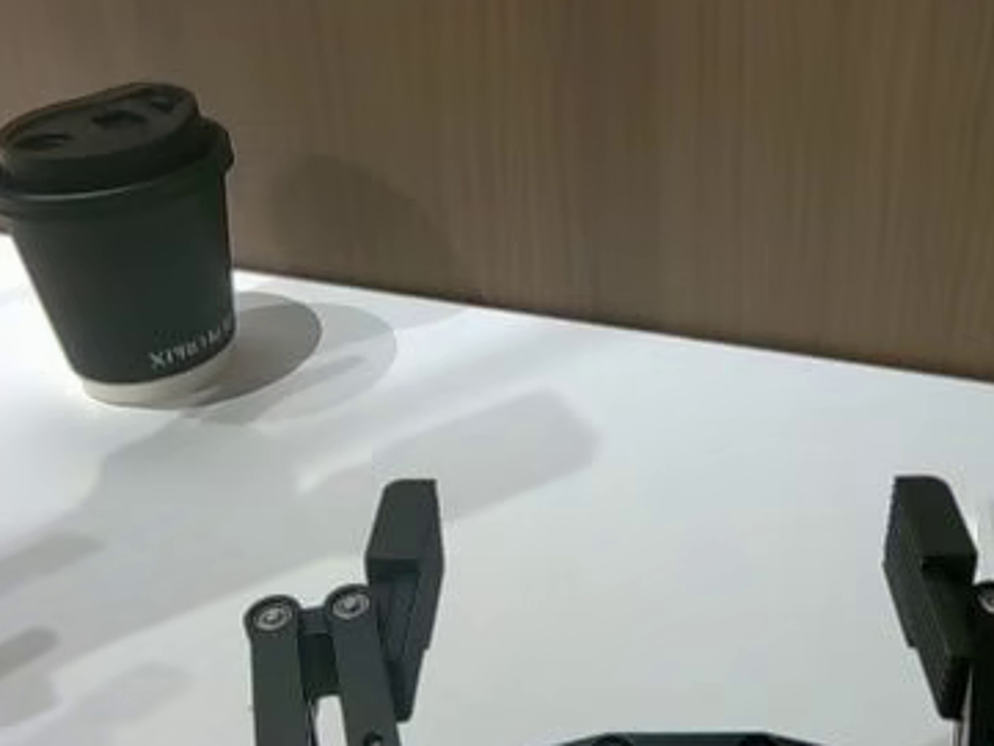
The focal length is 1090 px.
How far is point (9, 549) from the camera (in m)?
0.351
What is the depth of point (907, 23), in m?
0.375
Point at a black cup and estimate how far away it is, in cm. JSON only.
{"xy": [106, 183], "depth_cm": 37.4}
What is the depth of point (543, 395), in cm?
42.4
